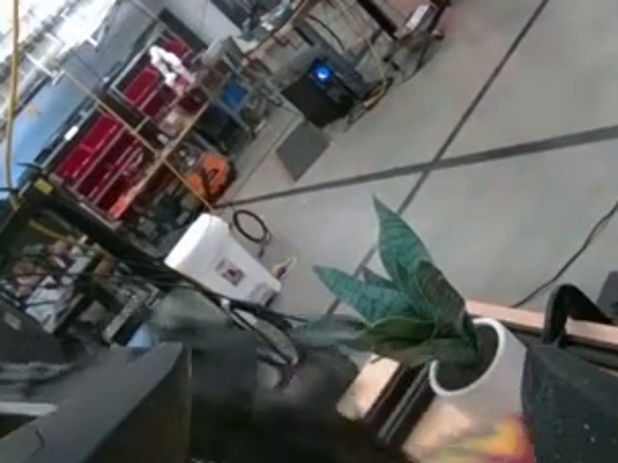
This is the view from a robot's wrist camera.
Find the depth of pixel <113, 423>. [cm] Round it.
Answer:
7 centimetres
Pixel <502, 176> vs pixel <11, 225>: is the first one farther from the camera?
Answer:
Yes
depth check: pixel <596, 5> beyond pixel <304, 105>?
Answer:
No
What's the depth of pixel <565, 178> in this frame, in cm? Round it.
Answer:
274 centimetres
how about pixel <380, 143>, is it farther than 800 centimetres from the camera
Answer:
No
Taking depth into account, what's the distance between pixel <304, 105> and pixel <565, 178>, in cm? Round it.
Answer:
374 centimetres
